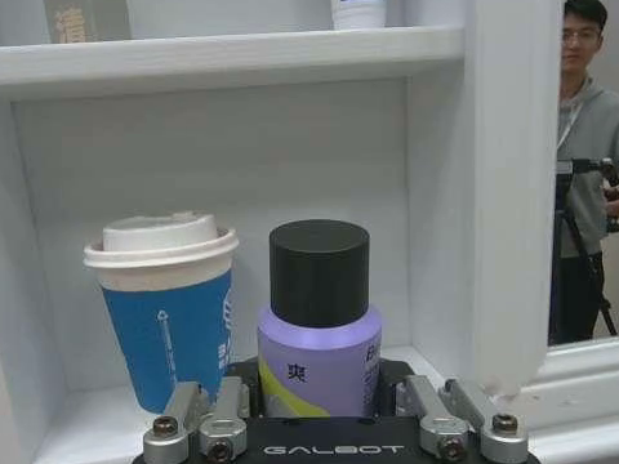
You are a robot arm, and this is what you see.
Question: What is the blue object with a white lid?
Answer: A paper coffee cup

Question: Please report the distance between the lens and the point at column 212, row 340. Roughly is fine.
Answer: 11 inches

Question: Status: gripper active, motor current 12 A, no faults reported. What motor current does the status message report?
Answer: 12 A

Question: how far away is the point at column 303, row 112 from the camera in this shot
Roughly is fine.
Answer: 14 inches

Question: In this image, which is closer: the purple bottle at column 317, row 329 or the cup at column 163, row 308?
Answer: the purple bottle

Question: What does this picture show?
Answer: A robot gripper reaches toward a purple bottle with a black cap beside a blue paper cup on a white shelf, with a person standing in the background.

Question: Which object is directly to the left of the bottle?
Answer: The blue cup

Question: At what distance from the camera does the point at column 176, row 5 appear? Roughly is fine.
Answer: 12 inches

